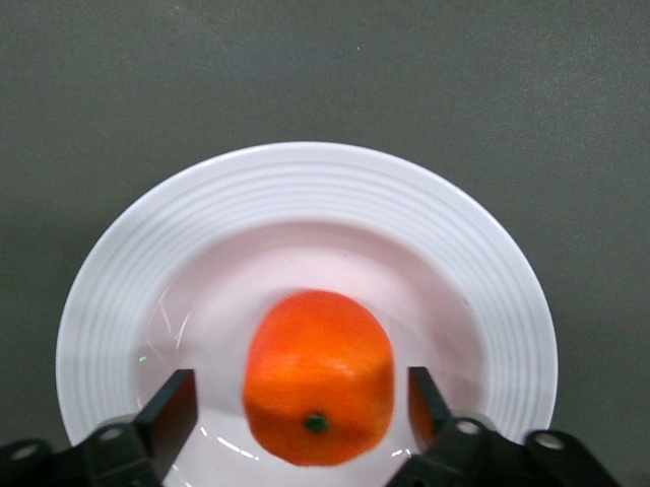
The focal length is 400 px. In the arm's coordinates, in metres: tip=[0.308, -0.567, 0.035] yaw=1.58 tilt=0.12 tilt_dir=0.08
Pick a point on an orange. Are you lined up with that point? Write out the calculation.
Orange: at (317, 377)
Spot straight below the gripper: (303, 396)
Offset right in the image ≈ 0.007 m
Offset up in the image ≈ 0.023 m
Image right, in the arm's axes = (cos(yaw), sin(yaw)) = (cos(1.58), sin(1.58)) = (-0.009, 1.000)
Image up, in the arm's axes = (-sin(yaw), cos(yaw)) = (-1.000, -0.009)
Move = offset right * image right + offset up * image up = 0.007 * (-0.009, 1.000) + 0.023 * (-1.000, -0.009) = (-0.023, 0.007) m
New position = tip + move = (0.308, -0.567) + (-0.023, 0.007) = (0.285, -0.560) m
Distance to move = sqrt((-0.023)^2 + 0.007^2) = 0.024 m
Lined up (within 0.02 m)? 0.024 >= 0.02, so no
